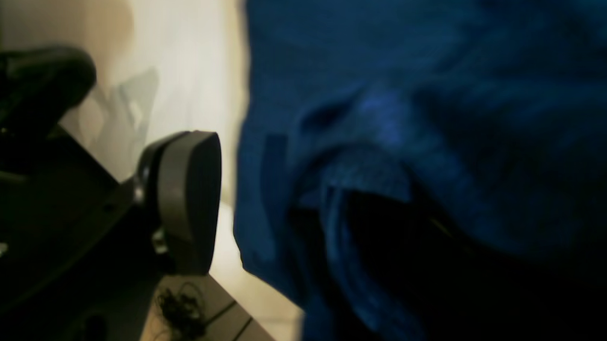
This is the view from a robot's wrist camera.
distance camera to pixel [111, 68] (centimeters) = 28.8
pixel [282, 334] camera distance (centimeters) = 22.3
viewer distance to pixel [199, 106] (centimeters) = 22.0
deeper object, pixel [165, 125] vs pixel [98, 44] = pixel [98, 44]
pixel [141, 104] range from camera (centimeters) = 26.9
